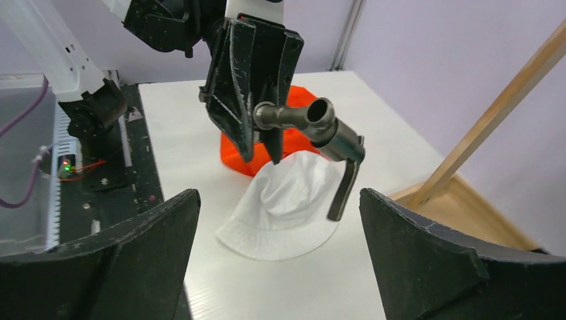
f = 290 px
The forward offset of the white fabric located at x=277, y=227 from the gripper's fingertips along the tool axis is 14.9 cm.
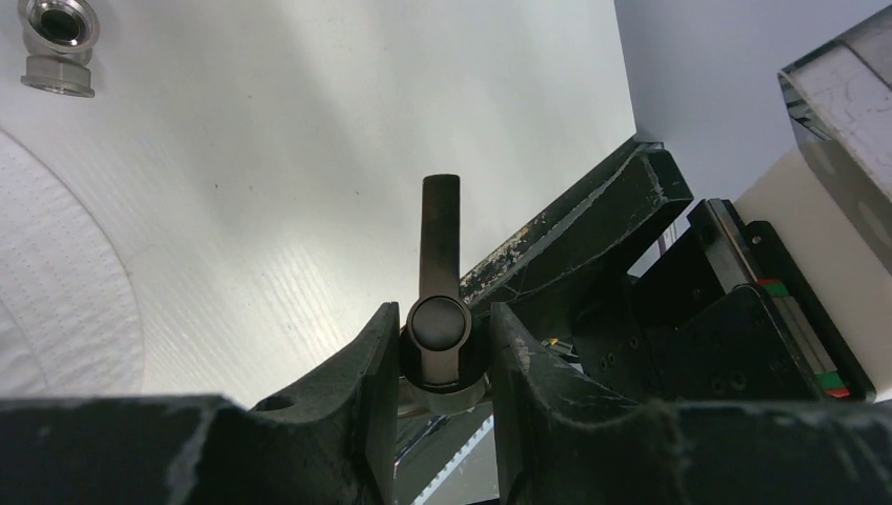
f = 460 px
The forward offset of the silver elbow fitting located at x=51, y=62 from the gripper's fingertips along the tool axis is 11.3 cm.
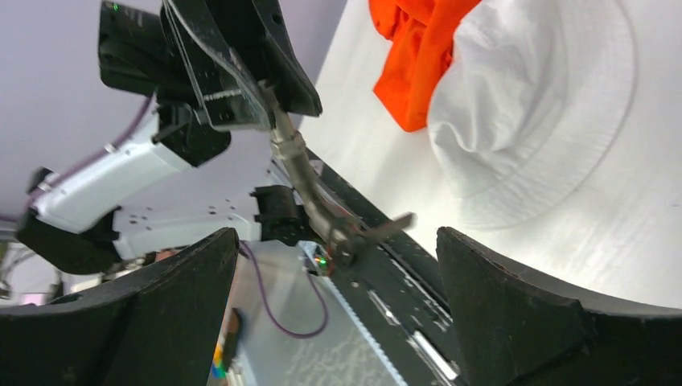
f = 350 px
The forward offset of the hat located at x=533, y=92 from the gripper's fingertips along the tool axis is 19.7 cm.
